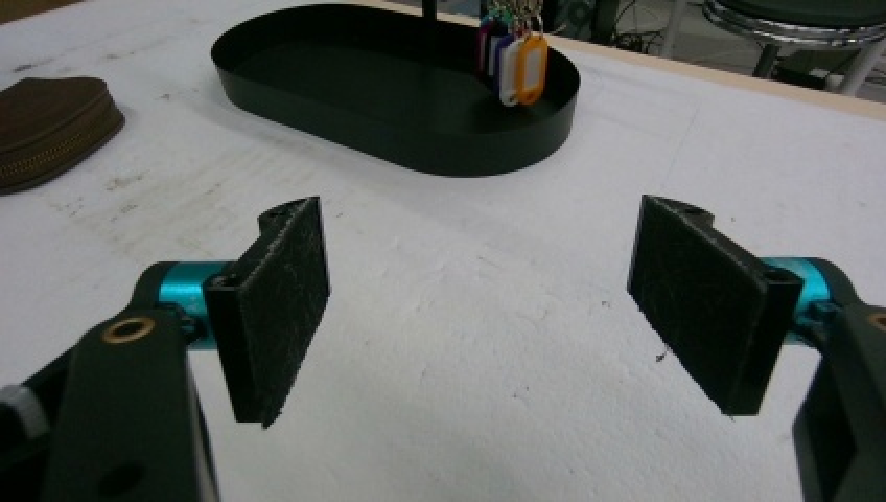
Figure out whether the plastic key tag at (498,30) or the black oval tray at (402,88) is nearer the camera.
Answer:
the plastic key tag
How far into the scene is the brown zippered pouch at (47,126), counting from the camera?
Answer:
28.2cm
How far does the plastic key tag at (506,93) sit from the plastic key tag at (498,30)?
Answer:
3.9cm
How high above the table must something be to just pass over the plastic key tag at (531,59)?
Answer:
5.7cm
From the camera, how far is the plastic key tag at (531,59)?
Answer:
28.5cm
